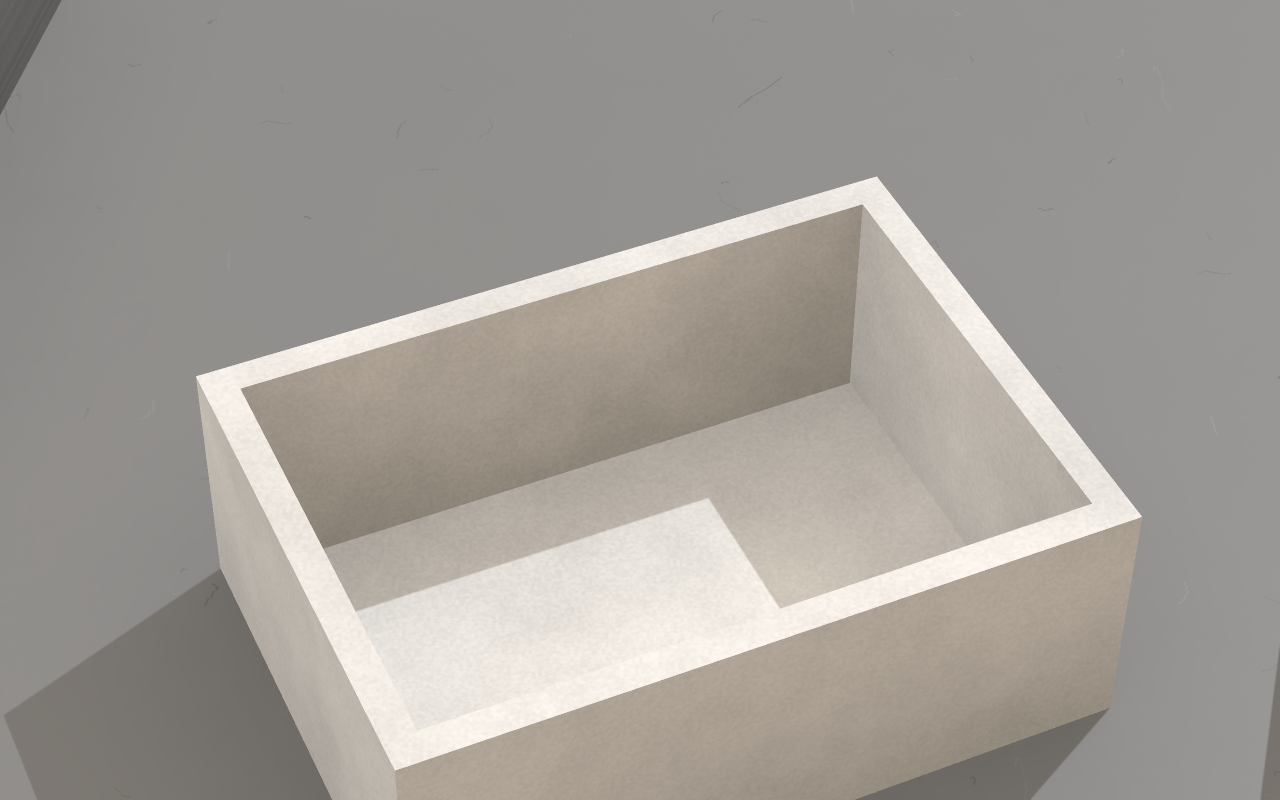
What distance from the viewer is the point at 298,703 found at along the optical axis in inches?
19.80

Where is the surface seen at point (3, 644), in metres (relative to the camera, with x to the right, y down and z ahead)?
(-0.106, 0.041, 0.523)

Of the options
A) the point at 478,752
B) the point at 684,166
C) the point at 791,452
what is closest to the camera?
the point at 478,752

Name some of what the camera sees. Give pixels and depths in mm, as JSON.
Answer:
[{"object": "tray", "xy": [671, 520], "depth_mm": 540}]

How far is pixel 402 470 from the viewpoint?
53.0 centimetres

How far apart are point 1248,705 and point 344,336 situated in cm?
15.9

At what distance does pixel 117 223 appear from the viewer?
0.600 metres

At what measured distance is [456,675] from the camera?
0.515m

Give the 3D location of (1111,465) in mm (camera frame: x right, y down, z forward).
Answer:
(83, 12, 555)

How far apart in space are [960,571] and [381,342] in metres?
0.103

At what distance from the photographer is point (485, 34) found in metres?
0.642

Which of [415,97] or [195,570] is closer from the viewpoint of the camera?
[195,570]

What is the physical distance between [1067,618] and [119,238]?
20.6cm

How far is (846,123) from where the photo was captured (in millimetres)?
622

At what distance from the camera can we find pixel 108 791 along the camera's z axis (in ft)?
1.643

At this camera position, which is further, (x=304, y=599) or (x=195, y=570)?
(x=195, y=570)

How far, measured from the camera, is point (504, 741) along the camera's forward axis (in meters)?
0.453
